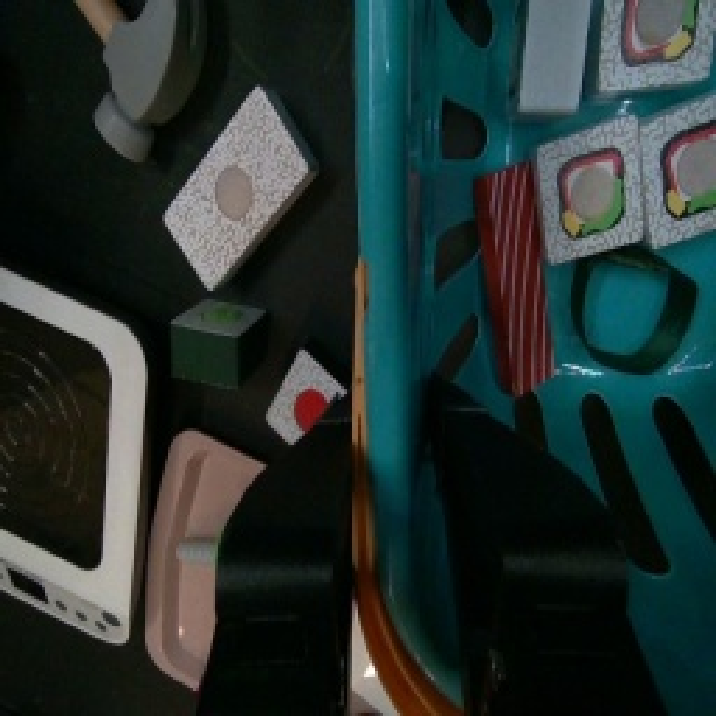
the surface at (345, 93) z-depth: 19.5 centimeters.
